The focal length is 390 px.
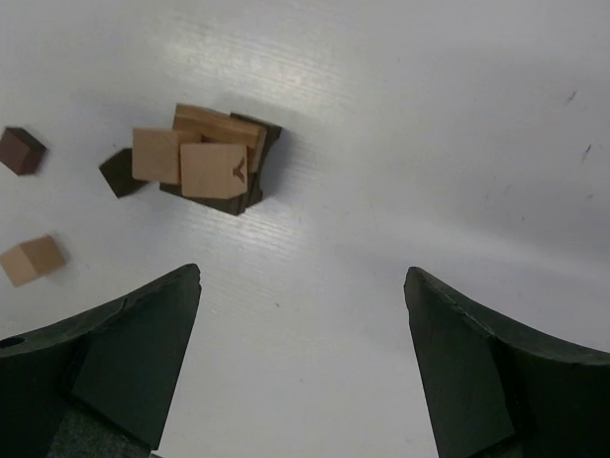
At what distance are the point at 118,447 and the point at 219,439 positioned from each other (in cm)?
30.1

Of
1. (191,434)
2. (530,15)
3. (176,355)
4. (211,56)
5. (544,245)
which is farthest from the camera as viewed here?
(191,434)

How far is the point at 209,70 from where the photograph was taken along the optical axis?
0.285 metres

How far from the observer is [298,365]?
12.66 inches

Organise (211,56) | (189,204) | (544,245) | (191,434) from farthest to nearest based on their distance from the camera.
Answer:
(191,434) → (189,204) → (211,56) → (544,245)

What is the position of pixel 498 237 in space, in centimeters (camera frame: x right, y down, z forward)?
(13.4, 0.6, 26.4)

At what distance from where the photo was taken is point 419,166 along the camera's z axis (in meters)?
0.266

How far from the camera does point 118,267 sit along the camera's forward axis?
340 millimetres

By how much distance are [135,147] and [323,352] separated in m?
0.204

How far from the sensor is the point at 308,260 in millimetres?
300

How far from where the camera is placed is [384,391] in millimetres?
309

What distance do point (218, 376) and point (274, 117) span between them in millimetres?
224

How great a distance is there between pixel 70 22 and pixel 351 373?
0.351 meters

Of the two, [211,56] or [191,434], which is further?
[191,434]

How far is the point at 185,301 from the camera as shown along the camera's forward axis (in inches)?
5.42

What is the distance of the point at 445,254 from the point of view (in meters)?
0.275

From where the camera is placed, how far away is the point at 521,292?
26.9 centimetres

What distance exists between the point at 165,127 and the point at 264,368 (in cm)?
21.1

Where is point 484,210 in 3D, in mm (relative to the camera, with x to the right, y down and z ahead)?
(123, -13, 263)

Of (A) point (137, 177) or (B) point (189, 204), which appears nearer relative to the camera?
(A) point (137, 177)

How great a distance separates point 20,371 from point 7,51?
36.3 cm

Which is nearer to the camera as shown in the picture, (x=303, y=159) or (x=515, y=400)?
(x=515, y=400)

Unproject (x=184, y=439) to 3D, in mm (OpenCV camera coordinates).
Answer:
(-113, 197, 367)
